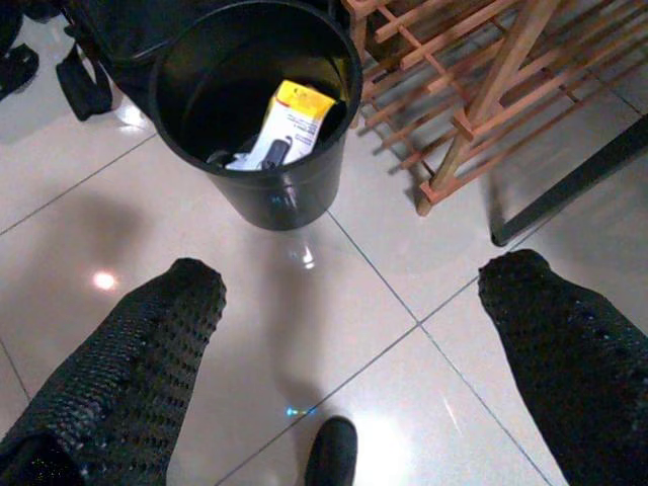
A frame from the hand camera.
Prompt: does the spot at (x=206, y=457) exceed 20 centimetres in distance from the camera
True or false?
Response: true

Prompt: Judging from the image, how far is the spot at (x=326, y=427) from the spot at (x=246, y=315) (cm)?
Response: 21.1 centimetres

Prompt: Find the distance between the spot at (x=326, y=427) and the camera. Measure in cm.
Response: 59.6 centimetres

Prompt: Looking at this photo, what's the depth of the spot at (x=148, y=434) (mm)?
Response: 67 millimetres

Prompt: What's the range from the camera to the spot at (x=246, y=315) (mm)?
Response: 660 millimetres

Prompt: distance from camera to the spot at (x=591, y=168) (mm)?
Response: 404 millimetres

